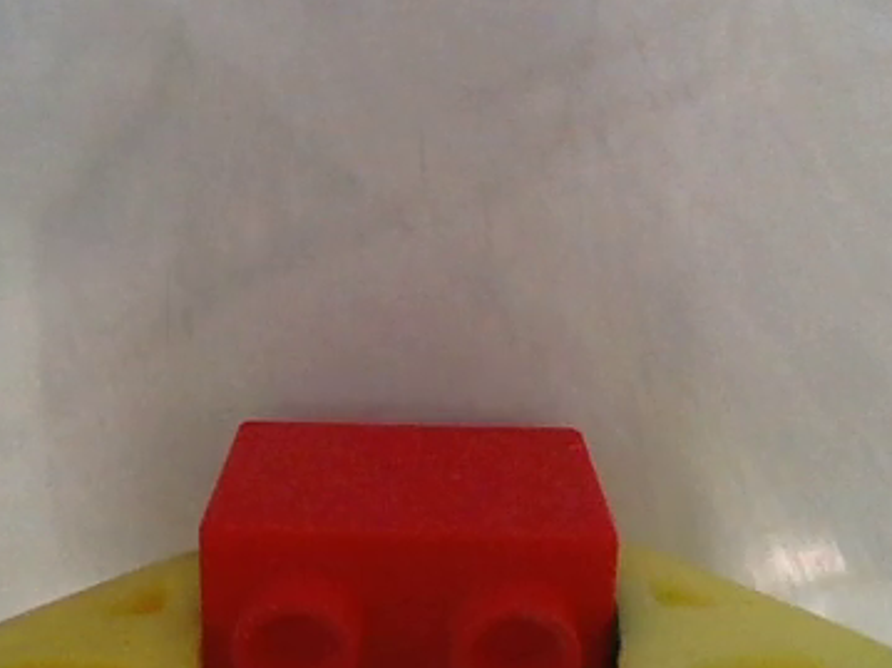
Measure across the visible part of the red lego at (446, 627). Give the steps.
Actual size ~ 3.0 cm
Opposite edges: (204, 627), (614, 627)
Size in the image = 614 - 204 = 410 px
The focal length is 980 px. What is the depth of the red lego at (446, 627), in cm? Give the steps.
Depth = focal length * actual size / size in the image = 980 * 3.0 / 410 = 7.2 cm
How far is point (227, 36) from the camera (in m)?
0.088
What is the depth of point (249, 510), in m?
0.073
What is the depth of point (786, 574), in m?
0.096
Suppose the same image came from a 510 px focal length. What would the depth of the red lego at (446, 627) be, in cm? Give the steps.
Depth = focal length * actual size / size in the image = 510 * 3.0 / 410 = 3.7 cm
